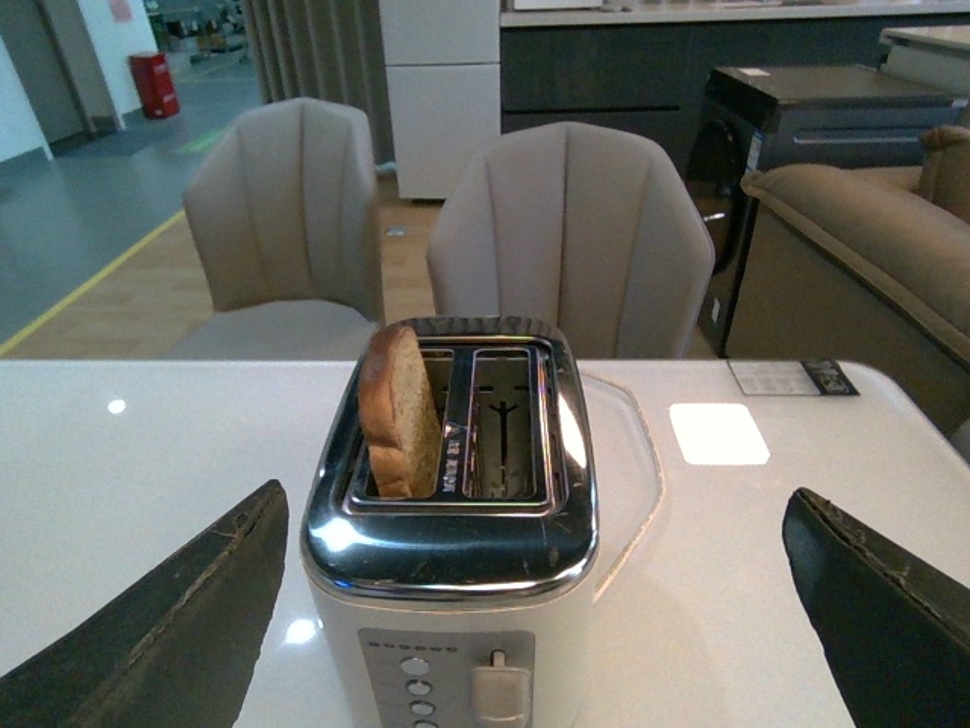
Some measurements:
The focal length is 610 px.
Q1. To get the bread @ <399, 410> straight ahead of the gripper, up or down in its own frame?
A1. Down.

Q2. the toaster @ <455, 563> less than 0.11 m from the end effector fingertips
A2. No.

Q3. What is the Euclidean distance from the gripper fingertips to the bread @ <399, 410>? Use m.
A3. 0.235 m.

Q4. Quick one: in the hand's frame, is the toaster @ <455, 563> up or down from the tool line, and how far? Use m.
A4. 0.145 m down.

